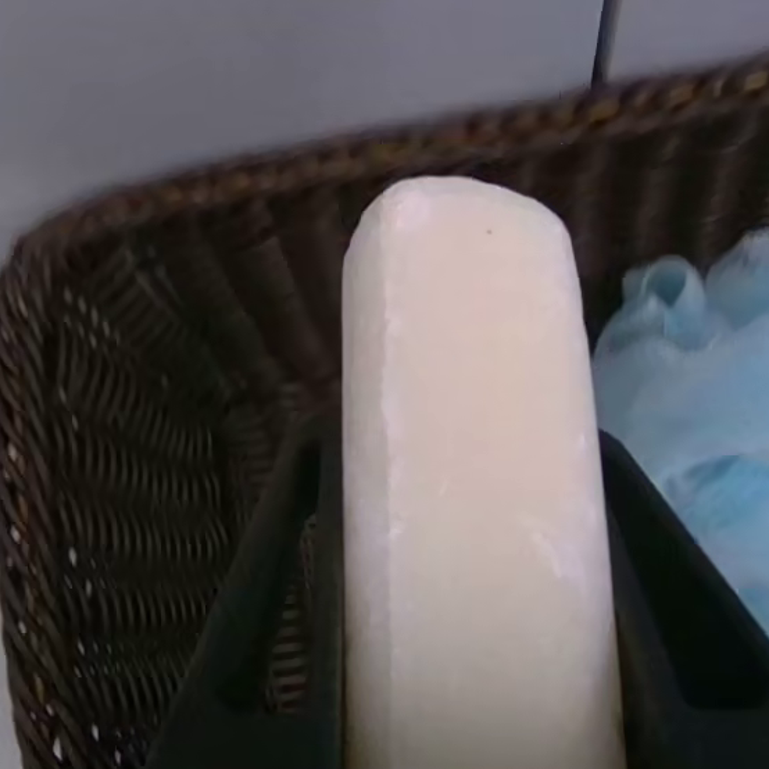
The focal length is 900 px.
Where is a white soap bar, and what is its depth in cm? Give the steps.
Location: (485, 725)
Edges: (345, 565), (608, 561)
Apparent span = sqrt((608 - 345)**2 + (565 - 561)**2) = 263 px
Physical span ~ 2.7 cm
Depth = focal length * physical span / apparent span = 900 * 2.7 / 263 = 9.2 cm
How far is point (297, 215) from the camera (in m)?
0.260
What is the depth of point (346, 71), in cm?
22.9
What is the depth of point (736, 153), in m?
0.262
